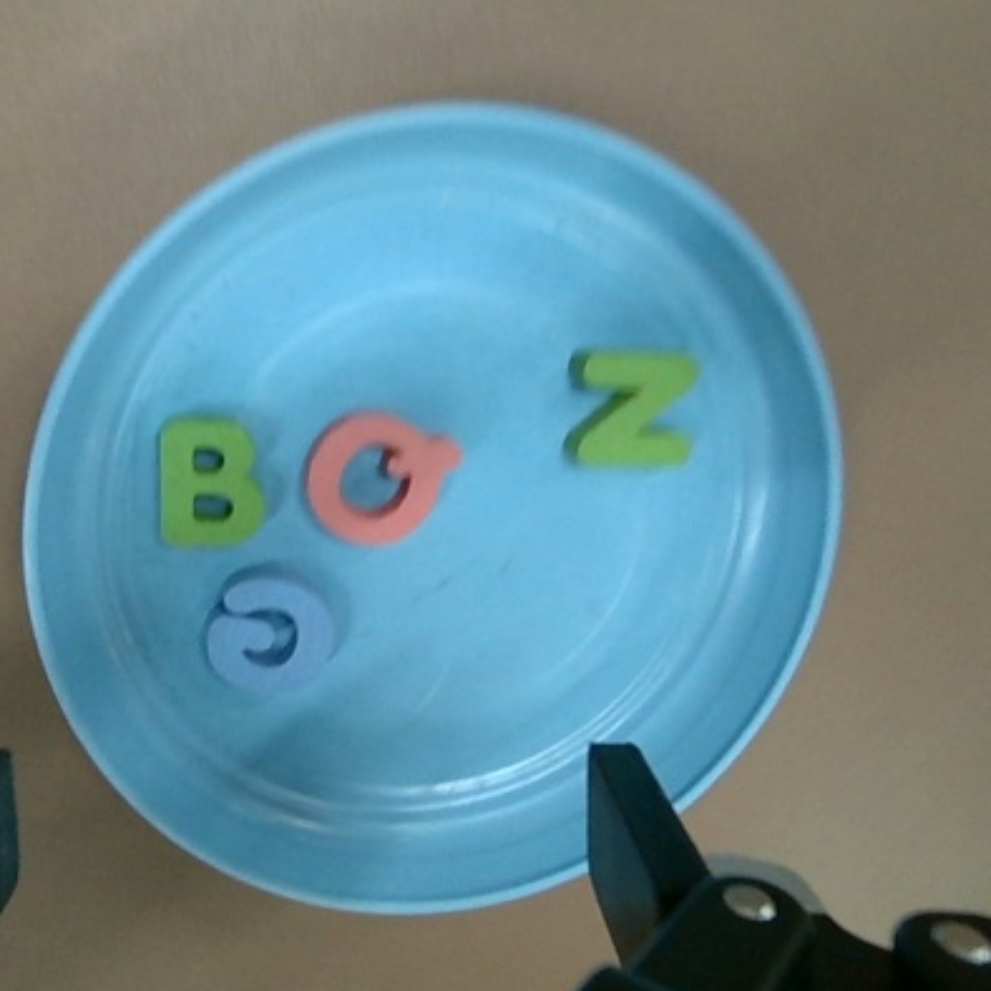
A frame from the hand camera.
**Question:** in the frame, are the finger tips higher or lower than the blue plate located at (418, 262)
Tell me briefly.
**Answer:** The finger tips are lower in the frame.

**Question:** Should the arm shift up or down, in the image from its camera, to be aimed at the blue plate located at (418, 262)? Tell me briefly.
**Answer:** Up, in its own frame.

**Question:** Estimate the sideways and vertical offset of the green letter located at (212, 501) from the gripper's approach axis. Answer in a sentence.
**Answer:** Move 26 mm left and 29 mm up.

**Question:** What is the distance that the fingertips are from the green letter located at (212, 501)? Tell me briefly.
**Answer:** Around 87 mm, I'd say.

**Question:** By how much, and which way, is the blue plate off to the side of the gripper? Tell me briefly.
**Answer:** Close to 25 mm right.

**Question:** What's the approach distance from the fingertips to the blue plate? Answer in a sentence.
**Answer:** That'd be 82 mm.

